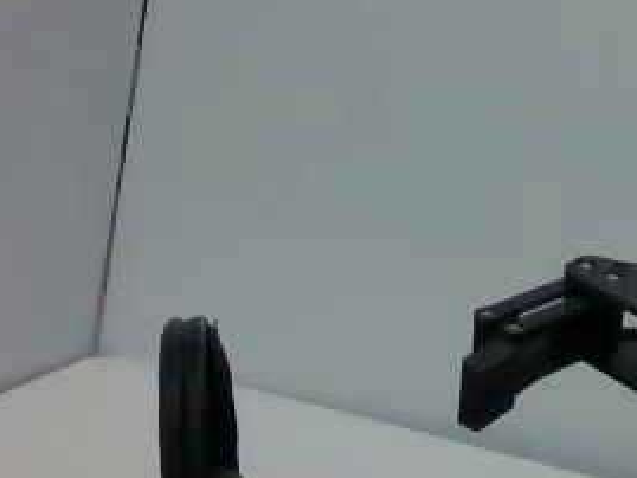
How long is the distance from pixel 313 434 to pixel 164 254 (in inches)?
6.30

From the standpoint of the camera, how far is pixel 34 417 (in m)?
0.818

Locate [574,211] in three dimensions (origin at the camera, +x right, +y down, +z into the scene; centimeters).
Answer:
(15.0, -1.6, 83.9)

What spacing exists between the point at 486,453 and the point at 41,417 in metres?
0.258

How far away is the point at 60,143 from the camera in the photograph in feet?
2.768

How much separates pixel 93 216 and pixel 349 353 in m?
0.180

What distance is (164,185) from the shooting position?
3.019 ft

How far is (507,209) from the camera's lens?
852mm

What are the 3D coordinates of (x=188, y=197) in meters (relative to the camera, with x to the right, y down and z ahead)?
(-0.082, -0.026, 0.916)

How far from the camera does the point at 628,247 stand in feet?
2.731

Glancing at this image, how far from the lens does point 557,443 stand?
2.840ft

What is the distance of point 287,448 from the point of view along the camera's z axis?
824 millimetres

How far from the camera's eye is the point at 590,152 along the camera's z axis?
2.725 feet

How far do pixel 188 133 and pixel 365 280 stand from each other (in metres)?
0.146

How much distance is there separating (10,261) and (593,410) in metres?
0.348

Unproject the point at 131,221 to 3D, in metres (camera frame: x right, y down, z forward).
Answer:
(-0.119, -0.012, 0.931)

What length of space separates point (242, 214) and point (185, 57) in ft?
0.342

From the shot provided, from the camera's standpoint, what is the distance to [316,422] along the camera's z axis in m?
0.873
